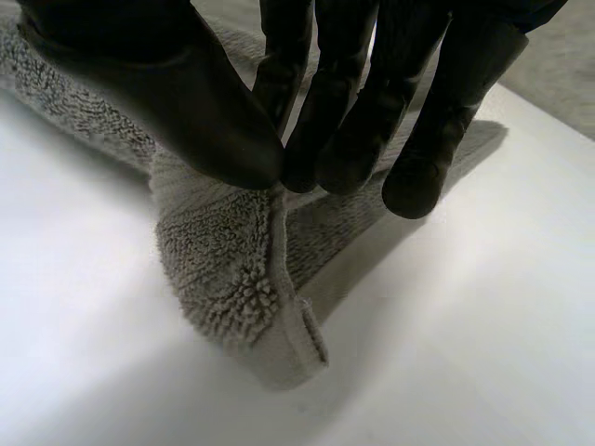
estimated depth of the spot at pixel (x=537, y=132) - 475mm.
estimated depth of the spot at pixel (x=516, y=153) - 420mm.
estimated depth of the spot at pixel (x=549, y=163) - 426mm.
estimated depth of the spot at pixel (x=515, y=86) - 571mm.
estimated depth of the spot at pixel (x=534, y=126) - 484mm.
